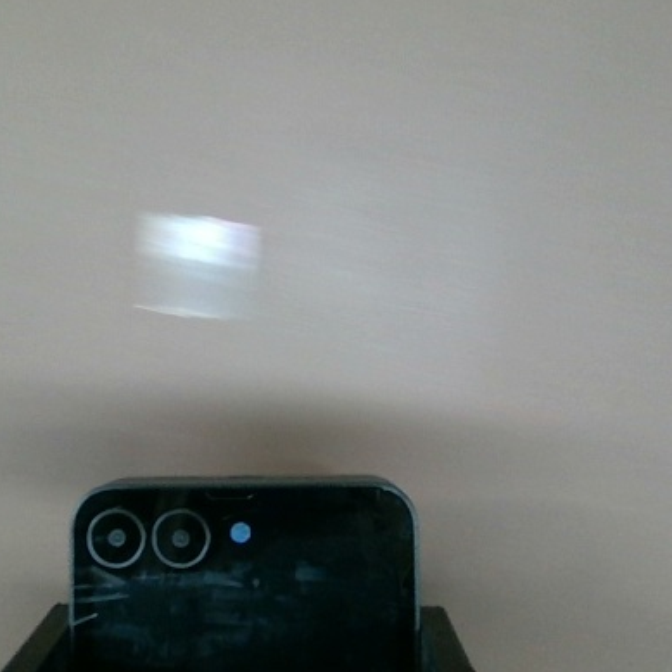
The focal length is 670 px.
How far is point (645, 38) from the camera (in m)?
0.196
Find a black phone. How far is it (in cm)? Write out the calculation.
Pixel: (244, 610)
Endpoints: (71, 630), (418, 630)
Size in the image = 418 − 71 = 347 px
Real size ≈ 6.9 cm
Depth = focal length × real size ÷ size in the image = 670 × 6.9 ÷ 347 = 13.3 cm
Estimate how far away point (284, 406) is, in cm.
20.6
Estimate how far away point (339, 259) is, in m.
0.203
